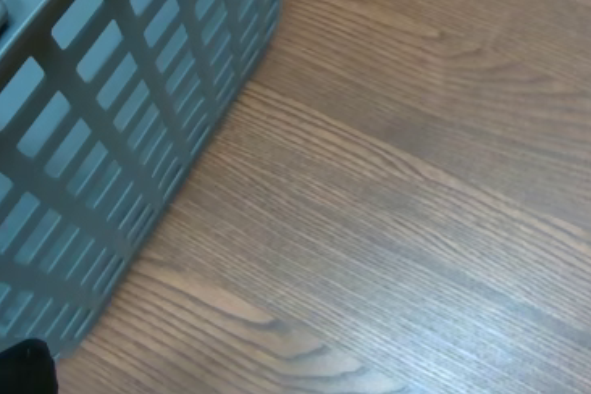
**Question:** How far laterally do the gripper fingers have to travel to be aligned with the basket seen at (62, 175)? (in cm)
**Answer:** 10.9 to the left

**Question:** What distance separates the basket seen at (62, 175) from the camera? (in cm) Just the number.
**Answer:** 22.2

